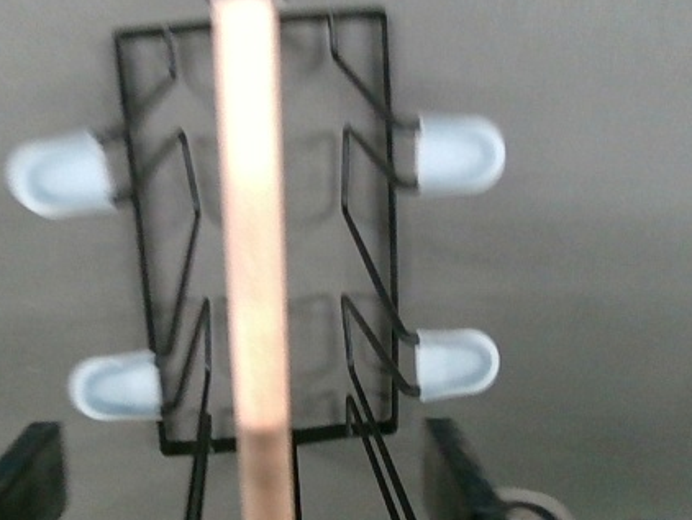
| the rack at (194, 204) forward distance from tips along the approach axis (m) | 0.166 |
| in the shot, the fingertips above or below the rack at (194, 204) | below |
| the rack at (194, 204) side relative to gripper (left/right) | left |
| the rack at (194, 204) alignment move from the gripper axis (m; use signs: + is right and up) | [-0.036, 0.058] |
